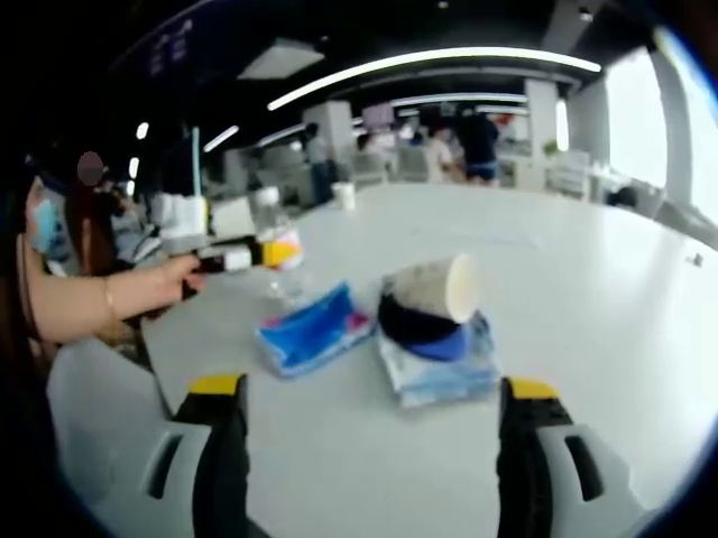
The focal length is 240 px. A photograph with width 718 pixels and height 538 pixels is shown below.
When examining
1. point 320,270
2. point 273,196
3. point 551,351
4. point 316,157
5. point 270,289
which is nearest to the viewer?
point 551,351

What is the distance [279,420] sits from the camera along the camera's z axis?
19.0 cm

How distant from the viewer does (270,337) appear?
0.829 feet

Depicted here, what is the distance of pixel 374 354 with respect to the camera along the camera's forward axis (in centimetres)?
25.4

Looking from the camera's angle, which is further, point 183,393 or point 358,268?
point 358,268

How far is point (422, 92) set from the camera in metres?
4.150

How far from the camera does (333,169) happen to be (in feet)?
11.013

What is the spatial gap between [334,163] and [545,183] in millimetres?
2971

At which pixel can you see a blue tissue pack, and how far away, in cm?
[314,326], 27.6 cm

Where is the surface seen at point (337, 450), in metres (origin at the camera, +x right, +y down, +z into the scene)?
(-0.027, 0.150, 0.162)

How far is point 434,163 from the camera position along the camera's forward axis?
233.5 centimetres

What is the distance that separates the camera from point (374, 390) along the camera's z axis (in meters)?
0.213

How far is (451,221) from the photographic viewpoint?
567 millimetres

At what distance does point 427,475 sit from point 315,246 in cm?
50.6

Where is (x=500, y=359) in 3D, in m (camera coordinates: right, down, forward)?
(0.140, 0.090, 0.214)

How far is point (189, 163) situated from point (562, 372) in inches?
33.43

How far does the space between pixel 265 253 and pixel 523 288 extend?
36.4 cm

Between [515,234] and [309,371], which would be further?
[515,234]
